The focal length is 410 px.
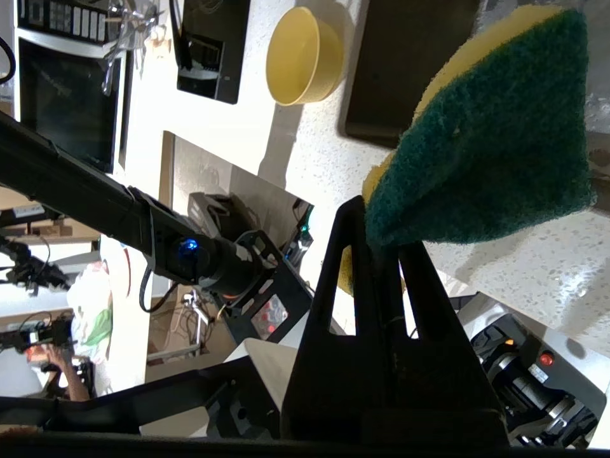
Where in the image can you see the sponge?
[483, 140]

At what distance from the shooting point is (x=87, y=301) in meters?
1.572

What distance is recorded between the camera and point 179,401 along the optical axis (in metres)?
0.323

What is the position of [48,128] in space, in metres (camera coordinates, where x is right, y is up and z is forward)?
(-0.730, 0.286, 1.208)

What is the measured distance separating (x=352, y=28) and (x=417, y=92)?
0.442ft

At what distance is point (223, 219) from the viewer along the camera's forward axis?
2.281 meters

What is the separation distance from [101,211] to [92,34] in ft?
2.730

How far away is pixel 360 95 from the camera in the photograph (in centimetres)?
53.9

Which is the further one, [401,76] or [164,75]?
[164,75]

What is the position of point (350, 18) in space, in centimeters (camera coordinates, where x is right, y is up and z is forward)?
(5.8, 26.6, 51.2)

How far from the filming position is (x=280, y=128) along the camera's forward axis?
654 millimetres

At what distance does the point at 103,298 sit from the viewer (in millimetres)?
1545

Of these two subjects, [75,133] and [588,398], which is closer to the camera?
[588,398]

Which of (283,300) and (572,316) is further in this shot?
(283,300)

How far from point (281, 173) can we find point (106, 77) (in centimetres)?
74.3

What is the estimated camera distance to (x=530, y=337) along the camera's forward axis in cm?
91.8

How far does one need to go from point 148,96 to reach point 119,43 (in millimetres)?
155

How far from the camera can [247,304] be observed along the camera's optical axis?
0.690 meters
